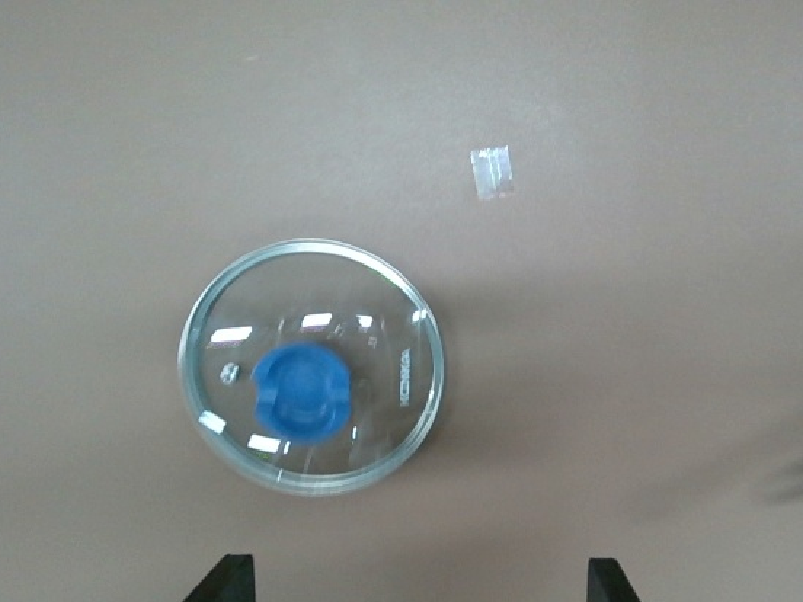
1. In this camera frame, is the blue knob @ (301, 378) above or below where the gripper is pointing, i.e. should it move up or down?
up
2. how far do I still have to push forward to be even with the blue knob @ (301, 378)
~7.0 inches
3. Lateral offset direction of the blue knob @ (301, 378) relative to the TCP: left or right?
left
